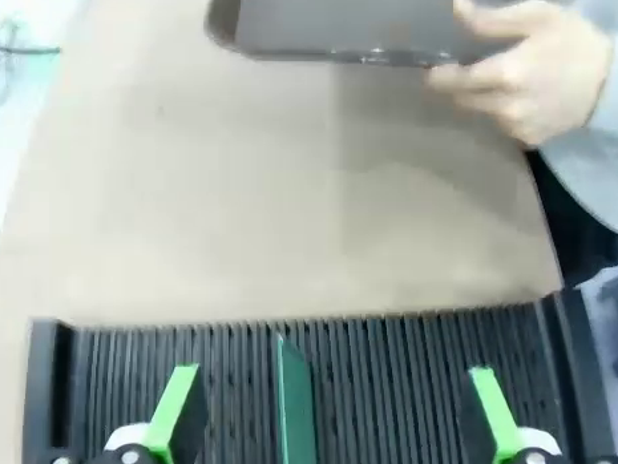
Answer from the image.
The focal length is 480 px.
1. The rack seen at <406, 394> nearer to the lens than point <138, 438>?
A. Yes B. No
B
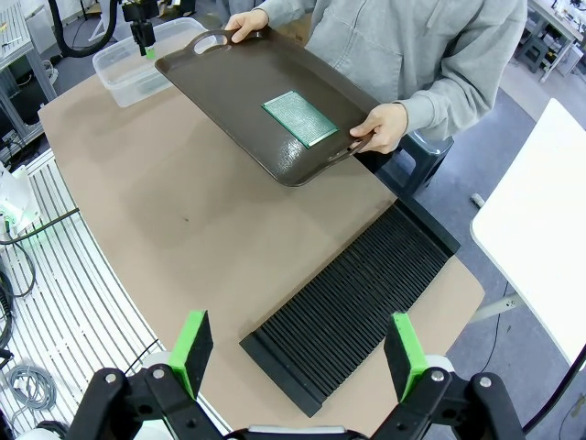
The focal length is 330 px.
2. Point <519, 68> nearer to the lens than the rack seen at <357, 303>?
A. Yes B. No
B
